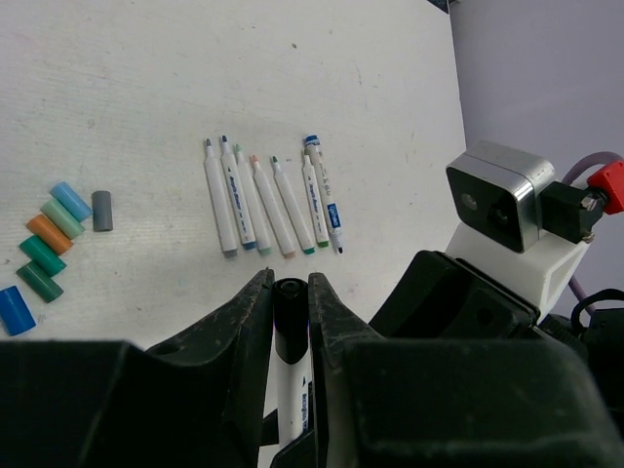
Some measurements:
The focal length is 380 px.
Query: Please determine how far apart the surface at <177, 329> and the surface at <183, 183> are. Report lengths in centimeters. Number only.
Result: 12.8
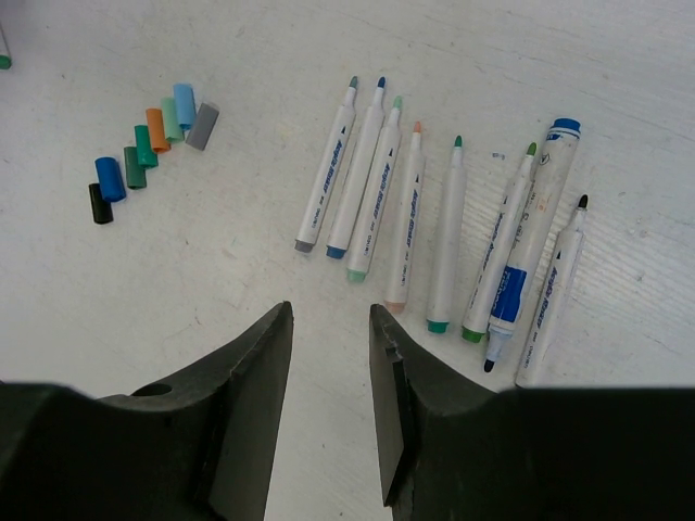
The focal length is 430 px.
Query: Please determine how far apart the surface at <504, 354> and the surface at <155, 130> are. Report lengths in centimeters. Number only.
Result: 27.8
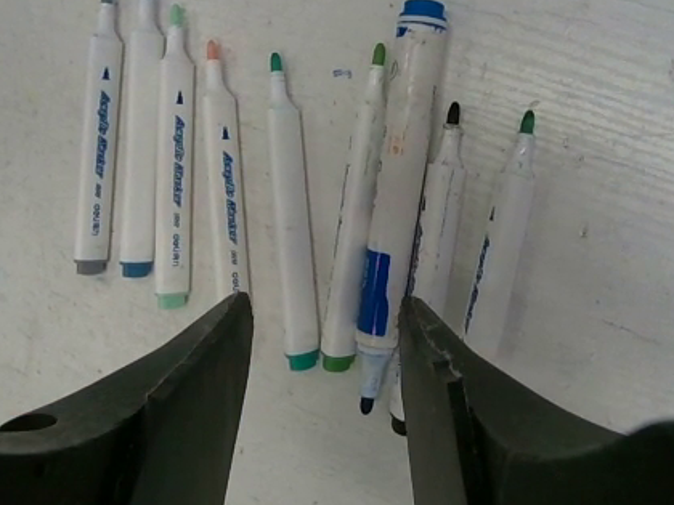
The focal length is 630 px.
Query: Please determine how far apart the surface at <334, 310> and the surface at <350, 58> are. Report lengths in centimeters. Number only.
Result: 8.6
